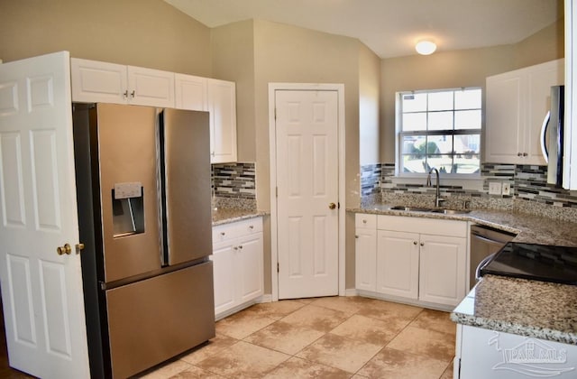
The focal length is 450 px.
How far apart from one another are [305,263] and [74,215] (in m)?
2.25

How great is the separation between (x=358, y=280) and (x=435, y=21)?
2343mm

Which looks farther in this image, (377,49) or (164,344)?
(377,49)

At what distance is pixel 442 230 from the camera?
3793 millimetres

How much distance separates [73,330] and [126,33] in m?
2.28

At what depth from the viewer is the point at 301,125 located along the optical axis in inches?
162

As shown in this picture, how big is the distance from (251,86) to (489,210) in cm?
239

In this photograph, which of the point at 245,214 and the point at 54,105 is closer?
the point at 54,105

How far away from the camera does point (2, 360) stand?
9.99 ft

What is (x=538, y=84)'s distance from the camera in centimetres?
323

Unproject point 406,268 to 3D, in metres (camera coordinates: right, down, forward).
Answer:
(1.04, 0.70, 4.00)

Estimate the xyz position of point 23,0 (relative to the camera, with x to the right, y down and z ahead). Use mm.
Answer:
(-1762, -1258, 3020)

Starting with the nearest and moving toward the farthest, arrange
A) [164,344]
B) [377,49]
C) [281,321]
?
[164,344] → [281,321] → [377,49]

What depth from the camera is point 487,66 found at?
4156mm

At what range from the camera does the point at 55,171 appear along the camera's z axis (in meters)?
2.49

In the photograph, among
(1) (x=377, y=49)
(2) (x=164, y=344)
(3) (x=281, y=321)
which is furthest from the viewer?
(1) (x=377, y=49)

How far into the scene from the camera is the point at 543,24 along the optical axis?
3510mm

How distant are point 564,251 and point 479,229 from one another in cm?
115

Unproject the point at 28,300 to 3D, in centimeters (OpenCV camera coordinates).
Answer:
(-158, 67, 275)

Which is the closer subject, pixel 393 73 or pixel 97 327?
pixel 97 327

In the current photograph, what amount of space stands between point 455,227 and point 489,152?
2.23 feet

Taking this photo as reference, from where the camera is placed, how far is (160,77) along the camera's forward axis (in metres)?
3.46

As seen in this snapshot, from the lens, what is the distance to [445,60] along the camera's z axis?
4348 millimetres
